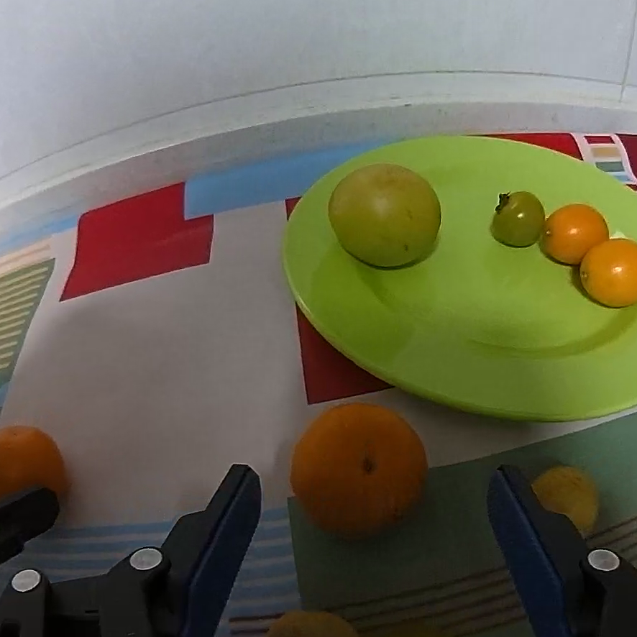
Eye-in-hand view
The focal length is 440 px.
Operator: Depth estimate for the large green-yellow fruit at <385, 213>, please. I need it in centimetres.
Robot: Maybe 18.5 centimetres.
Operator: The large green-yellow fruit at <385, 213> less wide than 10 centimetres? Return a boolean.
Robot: True
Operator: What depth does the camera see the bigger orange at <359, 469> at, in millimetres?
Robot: I'd estimate 120 millimetres.
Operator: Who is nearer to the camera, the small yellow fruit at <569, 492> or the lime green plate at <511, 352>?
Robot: The closer one is the small yellow fruit.
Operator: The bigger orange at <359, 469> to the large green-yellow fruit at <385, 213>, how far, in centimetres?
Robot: It's about 11.3 centimetres.
